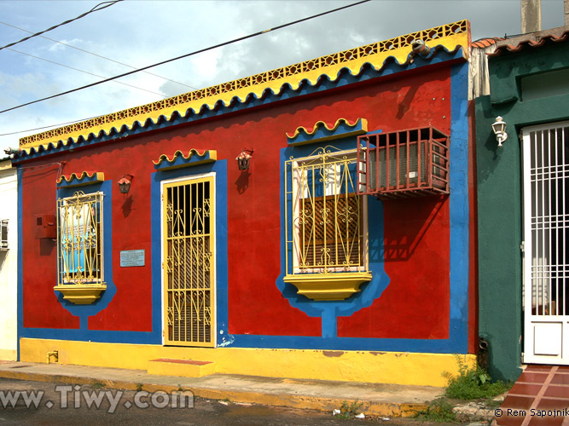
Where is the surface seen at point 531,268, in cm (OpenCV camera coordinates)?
(278, 63, 724)

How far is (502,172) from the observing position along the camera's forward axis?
7375 mm

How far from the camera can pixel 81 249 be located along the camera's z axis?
1213 centimetres

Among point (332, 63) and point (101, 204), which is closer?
point (332, 63)

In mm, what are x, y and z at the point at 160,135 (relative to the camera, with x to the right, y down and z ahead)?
(-2163, -1350, 11161)

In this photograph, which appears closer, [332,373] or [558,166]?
[558,166]

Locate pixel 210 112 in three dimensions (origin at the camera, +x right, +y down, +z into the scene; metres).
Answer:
(-1.20, -1.62, 10.31)

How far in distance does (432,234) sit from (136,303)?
18.4ft

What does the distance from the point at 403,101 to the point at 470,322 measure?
2886mm

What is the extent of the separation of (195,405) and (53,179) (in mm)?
6707

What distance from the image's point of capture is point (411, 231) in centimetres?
802

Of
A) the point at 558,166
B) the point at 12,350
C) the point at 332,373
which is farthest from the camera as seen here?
the point at 12,350

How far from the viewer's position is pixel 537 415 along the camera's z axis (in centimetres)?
591

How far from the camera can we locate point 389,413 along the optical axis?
688cm

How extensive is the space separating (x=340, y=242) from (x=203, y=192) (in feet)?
8.93

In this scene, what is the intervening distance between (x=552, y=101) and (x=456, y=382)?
3.32 meters

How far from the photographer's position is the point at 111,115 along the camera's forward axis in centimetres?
1208

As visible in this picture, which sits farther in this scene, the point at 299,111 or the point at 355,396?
the point at 299,111

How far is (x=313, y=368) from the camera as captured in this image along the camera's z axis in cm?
874

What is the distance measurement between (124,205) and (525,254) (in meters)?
7.07

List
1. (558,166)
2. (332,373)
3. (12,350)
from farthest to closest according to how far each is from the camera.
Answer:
(12,350), (332,373), (558,166)

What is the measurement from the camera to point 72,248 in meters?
12.3

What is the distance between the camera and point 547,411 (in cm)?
593
